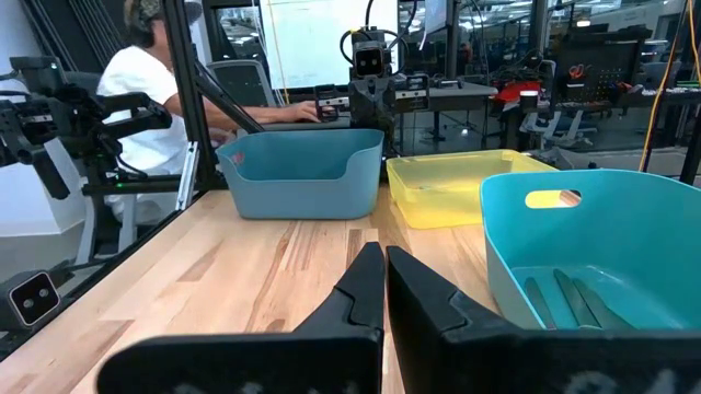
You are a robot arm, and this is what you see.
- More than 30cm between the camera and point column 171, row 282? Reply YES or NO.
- YES
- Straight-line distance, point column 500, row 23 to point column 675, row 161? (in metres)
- About 2.012m, straight-line.
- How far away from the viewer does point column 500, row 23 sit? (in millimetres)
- It's roughly 3354mm from the lens.
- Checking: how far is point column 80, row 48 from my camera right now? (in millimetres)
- Somewhere near 2403mm.
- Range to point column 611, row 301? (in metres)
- Point column 611, row 301 sits about 0.356m away.
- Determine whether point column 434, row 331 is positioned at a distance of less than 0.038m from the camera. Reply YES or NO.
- NO
